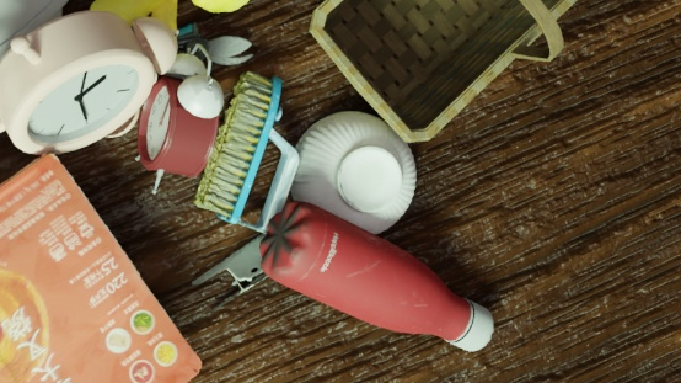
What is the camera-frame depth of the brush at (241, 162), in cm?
100.6
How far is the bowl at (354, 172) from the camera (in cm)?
101.6
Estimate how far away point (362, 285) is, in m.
0.964
